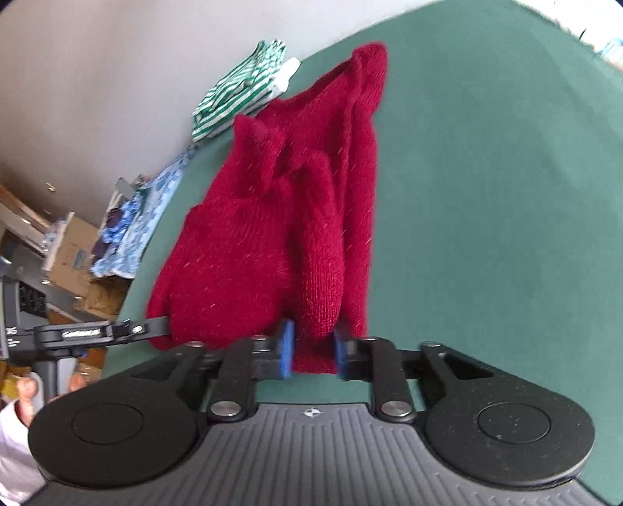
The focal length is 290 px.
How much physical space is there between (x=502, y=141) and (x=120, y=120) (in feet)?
3.528

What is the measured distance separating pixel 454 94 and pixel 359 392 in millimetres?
259

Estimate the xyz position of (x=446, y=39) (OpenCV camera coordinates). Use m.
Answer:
(0.174, -0.279, 0.278)

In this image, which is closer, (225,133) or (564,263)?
(564,263)

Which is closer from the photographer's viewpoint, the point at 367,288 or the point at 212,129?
the point at 367,288

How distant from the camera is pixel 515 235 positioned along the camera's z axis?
0.135 m

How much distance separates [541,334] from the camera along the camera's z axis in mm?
104

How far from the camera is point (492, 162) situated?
0.165 m

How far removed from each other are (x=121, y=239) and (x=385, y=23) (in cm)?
92.7

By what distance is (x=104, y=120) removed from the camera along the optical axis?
75.4 centimetres

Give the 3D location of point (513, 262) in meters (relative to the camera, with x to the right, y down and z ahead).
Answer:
(0.107, 0.007, 0.130)

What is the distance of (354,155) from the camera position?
224 millimetres

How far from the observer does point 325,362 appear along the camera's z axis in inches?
5.14

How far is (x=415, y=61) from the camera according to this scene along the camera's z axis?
290 millimetres

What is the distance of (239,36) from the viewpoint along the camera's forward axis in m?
0.538

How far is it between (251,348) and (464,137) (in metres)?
0.208

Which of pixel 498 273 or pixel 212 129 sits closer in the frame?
pixel 498 273
